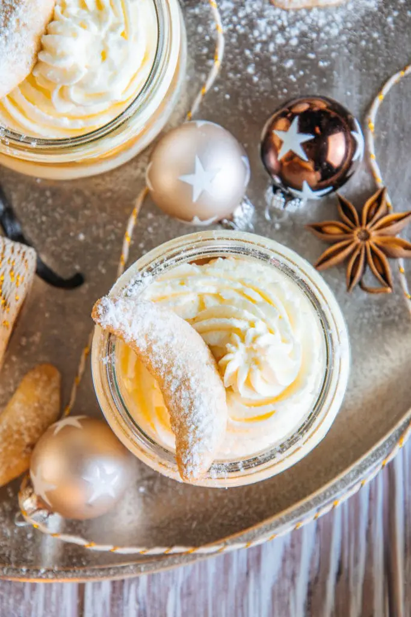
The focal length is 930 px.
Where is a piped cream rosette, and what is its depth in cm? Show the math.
Pixel: (240, 349)
Edge pixels: (207, 263), (272, 444)
Span in pixels = √((272 - 207)² + (444 - 263)²) = 192 px
Physical span ≈ 6.3 cm
Depth = focal length · physical span / span in pixels = 930 · 6.3 / 192 = 30.5 cm
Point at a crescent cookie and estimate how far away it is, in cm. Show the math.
Pixel: (175, 375)
Edge pixels: (125, 296), (215, 455)
Span in pixels = √((215 - 125)² + (455 - 296)²) = 183 px
Physical span ≈ 5.4 cm
Depth = focal length · physical span / span in pixels = 930 · 5.4 / 183 = 27.4 cm
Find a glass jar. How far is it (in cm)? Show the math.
Pixel: (312, 416)
Edge pixels: (160, 471), (297, 255)
Span in pixels = √((297 - 160)² + (471 - 255)²) = 256 px
Physical span ≈ 8.8 cm
Depth = focal length · physical span / span in pixels = 930 · 8.8 / 256 = 32.0 cm
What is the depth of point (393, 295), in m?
0.357
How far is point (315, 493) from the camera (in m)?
0.354
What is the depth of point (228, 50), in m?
0.361
